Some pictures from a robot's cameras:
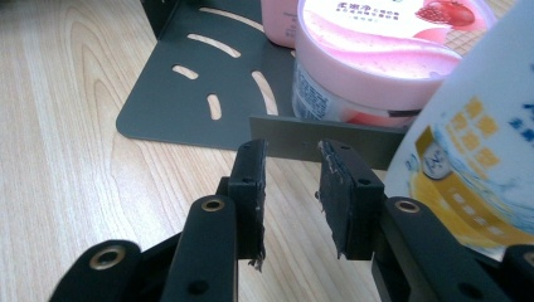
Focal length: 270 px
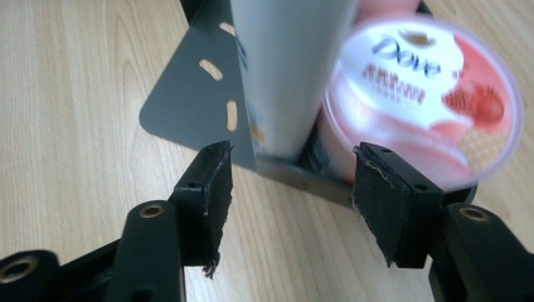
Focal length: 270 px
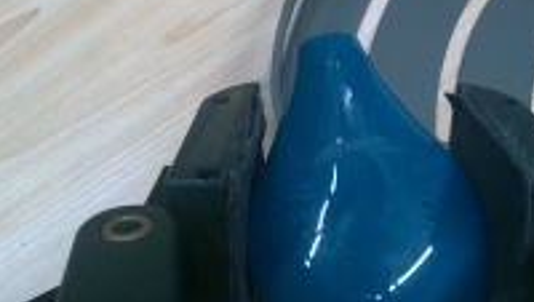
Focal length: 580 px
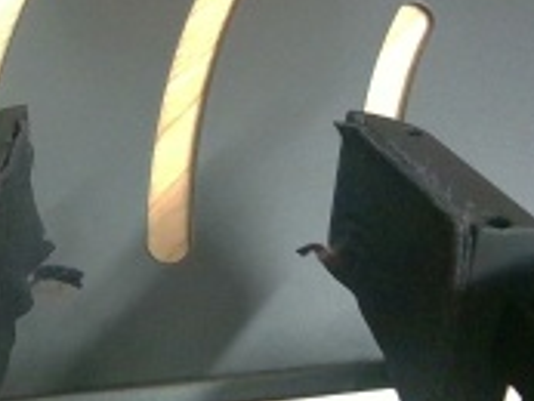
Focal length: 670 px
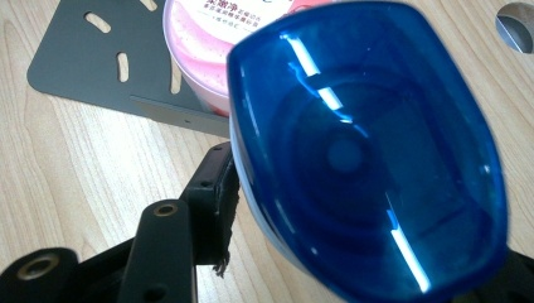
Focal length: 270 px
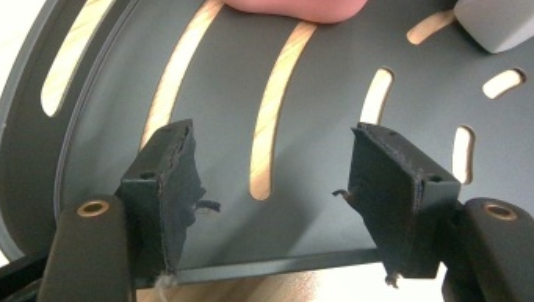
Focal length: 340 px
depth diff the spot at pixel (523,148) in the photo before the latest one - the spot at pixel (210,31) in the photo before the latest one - 71 millimetres.
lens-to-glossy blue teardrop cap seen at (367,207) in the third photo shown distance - 88 millimetres.
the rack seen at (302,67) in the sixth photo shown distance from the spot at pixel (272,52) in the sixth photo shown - 14 millimetres.
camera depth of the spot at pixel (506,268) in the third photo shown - 83 millimetres.
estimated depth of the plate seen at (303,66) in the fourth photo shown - 142 millimetres.
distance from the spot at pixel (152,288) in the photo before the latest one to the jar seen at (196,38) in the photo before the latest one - 124 millimetres.
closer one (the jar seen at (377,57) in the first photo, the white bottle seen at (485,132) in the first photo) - The white bottle.
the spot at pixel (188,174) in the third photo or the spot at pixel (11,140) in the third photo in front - The spot at pixel (188,174) in the third photo.
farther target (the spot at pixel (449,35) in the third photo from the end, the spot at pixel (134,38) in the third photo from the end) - The spot at pixel (449,35) in the third photo from the end.
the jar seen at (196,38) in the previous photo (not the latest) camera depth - 140 millimetres.
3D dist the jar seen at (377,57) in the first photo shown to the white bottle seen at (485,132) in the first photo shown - 56 millimetres.
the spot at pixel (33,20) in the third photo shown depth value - 269 millimetres.
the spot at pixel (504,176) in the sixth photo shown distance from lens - 144 millimetres.
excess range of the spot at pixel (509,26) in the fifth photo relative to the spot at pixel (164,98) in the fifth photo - 35 millimetres.
